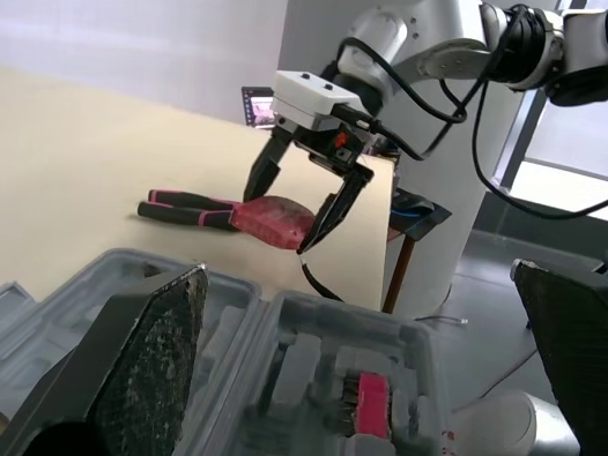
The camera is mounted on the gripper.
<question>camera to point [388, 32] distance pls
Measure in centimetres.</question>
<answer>35.7 centimetres</answer>
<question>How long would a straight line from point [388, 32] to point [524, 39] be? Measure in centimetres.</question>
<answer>11.4 centimetres</answer>
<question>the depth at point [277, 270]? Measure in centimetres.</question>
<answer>36.6 centimetres</answer>
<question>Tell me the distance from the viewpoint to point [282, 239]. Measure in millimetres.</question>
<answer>353 millimetres</answer>
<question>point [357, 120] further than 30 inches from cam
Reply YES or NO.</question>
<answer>NO</answer>
